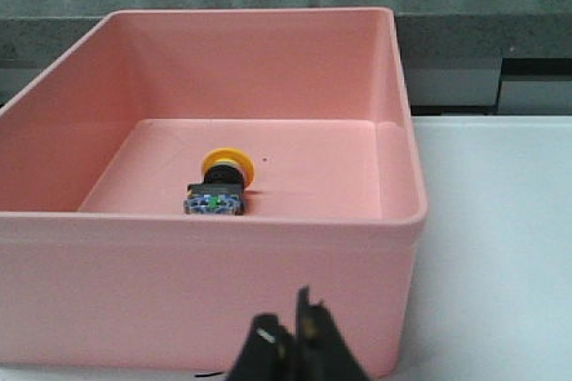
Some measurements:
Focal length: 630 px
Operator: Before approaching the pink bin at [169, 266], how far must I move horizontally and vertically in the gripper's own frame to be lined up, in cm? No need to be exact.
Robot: left 6cm, down 7cm
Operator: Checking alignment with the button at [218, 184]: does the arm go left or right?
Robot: left
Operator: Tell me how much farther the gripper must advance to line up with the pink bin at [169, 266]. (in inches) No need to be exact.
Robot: roughly 6in
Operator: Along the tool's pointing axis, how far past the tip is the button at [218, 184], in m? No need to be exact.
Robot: roughly 0.31m
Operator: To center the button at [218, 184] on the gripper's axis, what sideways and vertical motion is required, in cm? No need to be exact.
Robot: left 5cm, down 8cm
